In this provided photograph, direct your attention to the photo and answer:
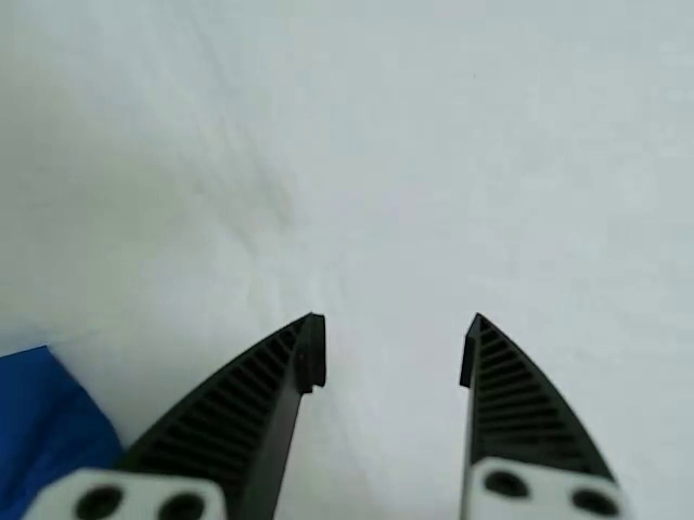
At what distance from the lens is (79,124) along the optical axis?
18.4 centimetres

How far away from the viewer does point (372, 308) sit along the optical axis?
0.21m

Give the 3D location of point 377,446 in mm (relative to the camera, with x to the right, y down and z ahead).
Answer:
(15, 90, 237)

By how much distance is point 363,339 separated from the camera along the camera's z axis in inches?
8.50

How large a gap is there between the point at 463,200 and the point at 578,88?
0.181ft

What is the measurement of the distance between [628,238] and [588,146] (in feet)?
0.14

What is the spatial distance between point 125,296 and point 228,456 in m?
0.15

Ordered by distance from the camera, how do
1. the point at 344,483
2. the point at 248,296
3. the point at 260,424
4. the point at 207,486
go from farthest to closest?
the point at 344,483 > the point at 248,296 > the point at 260,424 > the point at 207,486

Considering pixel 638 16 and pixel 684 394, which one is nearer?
pixel 638 16

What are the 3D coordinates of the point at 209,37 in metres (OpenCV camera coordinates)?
(-0.048, -0.078, 0.172)

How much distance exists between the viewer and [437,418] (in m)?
0.23

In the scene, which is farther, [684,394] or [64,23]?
[684,394]

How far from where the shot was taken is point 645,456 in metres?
0.23

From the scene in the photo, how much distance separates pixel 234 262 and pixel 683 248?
181 millimetres

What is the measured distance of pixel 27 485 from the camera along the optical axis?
0.710 ft

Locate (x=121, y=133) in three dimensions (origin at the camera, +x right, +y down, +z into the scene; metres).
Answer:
(-0.085, -0.048, 0.185)

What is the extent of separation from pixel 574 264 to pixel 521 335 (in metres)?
0.04

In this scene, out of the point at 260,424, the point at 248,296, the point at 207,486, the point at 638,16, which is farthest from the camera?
the point at 248,296

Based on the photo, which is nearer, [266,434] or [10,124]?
[266,434]

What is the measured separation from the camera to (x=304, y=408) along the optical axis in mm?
231

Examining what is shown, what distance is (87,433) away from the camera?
0.745ft

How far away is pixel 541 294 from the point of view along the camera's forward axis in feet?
0.67

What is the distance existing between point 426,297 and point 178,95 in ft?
0.41
